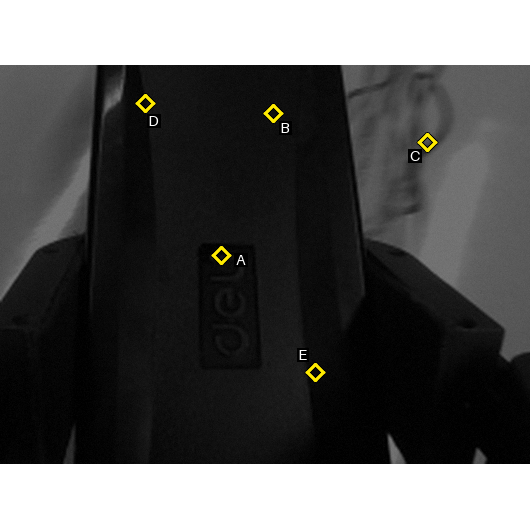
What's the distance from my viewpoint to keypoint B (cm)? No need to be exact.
9cm
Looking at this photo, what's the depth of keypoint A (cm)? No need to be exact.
8cm
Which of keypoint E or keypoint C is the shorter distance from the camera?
Keypoint E
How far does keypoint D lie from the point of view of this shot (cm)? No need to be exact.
9cm
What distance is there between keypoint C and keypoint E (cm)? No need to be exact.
8cm
